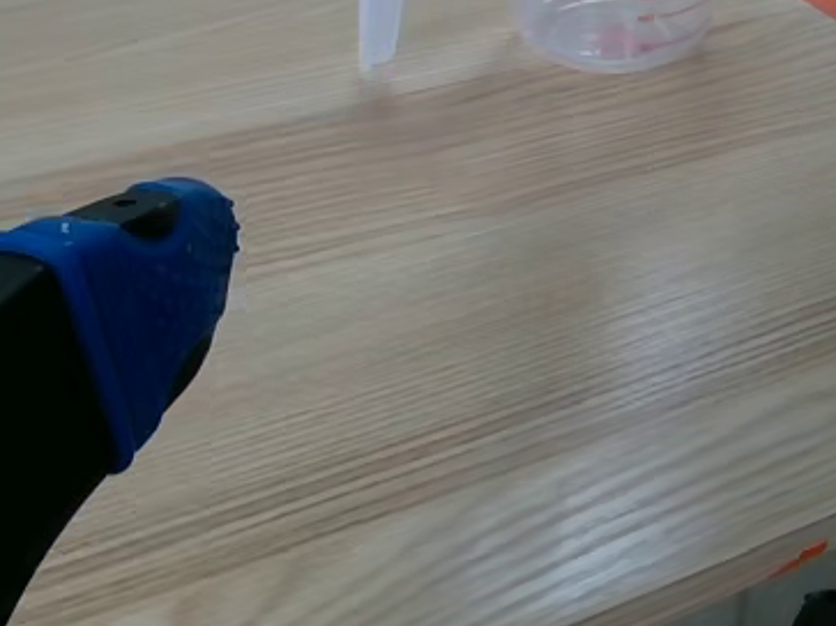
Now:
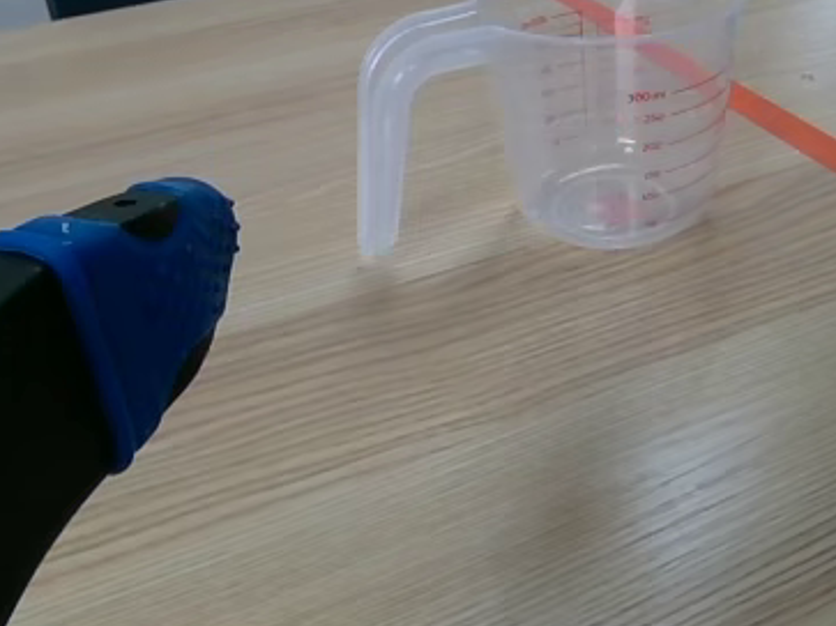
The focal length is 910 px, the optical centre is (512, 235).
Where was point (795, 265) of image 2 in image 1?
[782, 98]
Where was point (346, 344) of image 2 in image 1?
[342, 145]
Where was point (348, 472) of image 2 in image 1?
[340, 254]
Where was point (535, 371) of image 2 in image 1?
[523, 177]
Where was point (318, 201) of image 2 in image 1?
[320, 19]
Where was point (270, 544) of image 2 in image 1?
[264, 309]
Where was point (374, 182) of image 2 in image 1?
out of view
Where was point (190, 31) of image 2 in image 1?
out of view
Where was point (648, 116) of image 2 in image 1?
out of view
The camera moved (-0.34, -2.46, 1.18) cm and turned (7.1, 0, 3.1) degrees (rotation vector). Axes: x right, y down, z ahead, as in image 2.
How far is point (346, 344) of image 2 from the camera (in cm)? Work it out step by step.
In image 1: (342, 145)
Lens distortion: small
Without the rotation = (342, 145) rotated by (-7.1, 0, -3.1) degrees = (341, 267)
Shift in y = 267 − 344 = -77 px
Pixels from centre = 267 − 235 = 32 px
Depth = (focal length × move down − pixels from centre × move ahead) ÷ shift = (910 × (-2.46) − 32 × 1.18) ÷ (-77) = (-2238.6 − 37.76) ÷ (-77) = -2276.36 ÷ (-77) = 29.6 cm
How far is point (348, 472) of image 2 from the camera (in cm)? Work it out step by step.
In image 1: (340, 254)
Lens distortion: small
Without the rotation = (340, 254) rotated by (-7.1, 0, -3.1) degrees = (342, 377)
Shift in y = 377 − 472 = -95 px
Pixels from centre = 377 − 235 = 142 px
Depth = (focal length × move down − pixels from centre × move ahead) ÷ shift = (910 × (-2.46) − 142 × 1.18) ÷ (-95) = (-2238.6 − 167.56) ÷ (-95) = -2406.16 ÷ (-95) = 25.3 cm
